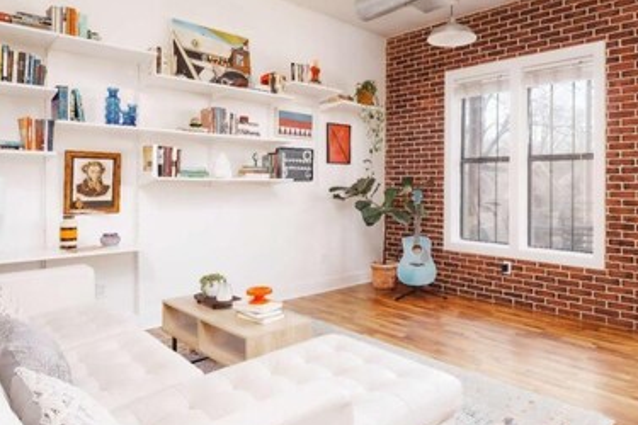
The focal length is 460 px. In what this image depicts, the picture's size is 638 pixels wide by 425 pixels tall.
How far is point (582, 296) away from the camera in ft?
12.6

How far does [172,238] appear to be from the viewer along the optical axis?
13.3 ft

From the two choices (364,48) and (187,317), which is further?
(364,48)

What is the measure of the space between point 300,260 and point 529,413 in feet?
9.64

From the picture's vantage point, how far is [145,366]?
2.11m

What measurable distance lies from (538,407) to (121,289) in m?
3.04

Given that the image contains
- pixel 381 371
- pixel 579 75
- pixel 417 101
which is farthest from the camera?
pixel 417 101

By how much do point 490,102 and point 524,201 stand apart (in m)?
1.13

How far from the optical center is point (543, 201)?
4224 millimetres

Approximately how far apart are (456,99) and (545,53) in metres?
1.06

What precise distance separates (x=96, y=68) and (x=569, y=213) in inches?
162

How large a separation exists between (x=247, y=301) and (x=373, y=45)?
12.2ft

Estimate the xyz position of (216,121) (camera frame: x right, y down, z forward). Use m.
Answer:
(-0.82, -0.77, 3.98)

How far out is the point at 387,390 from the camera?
1.72m

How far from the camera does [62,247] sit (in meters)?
3.43

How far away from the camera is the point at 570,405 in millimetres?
2346

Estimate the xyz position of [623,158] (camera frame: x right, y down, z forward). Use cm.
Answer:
(254, -45, 354)

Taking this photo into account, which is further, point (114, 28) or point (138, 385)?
point (114, 28)

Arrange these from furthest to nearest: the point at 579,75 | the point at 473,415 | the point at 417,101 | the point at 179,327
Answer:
the point at 417,101
the point at 579,75
the point at 179,327
the point at 473,415

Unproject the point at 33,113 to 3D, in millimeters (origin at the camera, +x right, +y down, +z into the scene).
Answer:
(-1916, -694, 3419)

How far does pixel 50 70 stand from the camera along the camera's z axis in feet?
11.3

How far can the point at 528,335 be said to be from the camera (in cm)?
348

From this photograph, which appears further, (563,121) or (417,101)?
(417,101)
